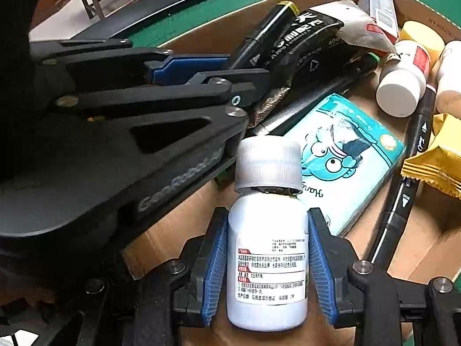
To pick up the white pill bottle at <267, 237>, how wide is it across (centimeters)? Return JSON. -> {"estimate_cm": 3.1}
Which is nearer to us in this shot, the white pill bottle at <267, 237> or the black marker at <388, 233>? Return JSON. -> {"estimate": "white pill bottle"}
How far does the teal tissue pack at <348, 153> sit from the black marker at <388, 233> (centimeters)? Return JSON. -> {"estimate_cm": 4.6}
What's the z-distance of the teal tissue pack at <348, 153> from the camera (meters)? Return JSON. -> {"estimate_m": 0.131}
